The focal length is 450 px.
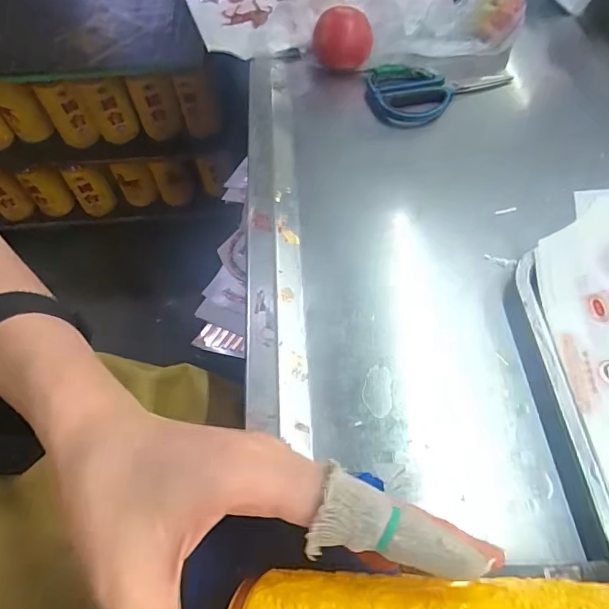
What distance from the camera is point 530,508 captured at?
0.276 meters

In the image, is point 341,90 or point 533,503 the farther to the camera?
point 341,90

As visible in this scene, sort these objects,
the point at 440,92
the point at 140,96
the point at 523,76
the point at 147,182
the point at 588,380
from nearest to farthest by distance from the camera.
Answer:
1. the point at 588,380
2. the point at 440,92
3. the point at 523,76
4. the point at 140,96
5. the point at 147,182

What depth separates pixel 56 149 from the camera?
1.027 m

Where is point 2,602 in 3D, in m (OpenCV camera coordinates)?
(-0.156, 0.154, 0.230)

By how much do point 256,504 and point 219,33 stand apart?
0.548 metres

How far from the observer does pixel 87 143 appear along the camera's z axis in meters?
1.003

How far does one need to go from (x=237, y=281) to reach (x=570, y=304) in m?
0.451

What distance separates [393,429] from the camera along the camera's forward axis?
0.300 metres

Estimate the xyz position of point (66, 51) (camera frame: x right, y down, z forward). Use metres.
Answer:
(-0.522, -0.556, 0.979)

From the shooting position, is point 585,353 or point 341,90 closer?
point 585,353

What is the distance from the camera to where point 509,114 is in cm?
54.5

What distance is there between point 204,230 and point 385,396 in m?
0.947

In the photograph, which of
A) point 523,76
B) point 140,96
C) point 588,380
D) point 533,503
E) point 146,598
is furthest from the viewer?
point 140,96

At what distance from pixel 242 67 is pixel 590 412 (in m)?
0.782

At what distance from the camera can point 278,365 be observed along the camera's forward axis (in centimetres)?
31.9

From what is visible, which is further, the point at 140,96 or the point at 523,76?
the point at 140,96

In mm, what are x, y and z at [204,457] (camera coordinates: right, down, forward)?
(-38, 58, 169)

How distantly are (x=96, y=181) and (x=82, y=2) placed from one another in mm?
404

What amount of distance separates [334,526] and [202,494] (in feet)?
0.158

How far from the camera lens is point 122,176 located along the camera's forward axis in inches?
42.90

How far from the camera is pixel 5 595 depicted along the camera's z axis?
233 mm

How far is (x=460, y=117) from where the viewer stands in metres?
0.500
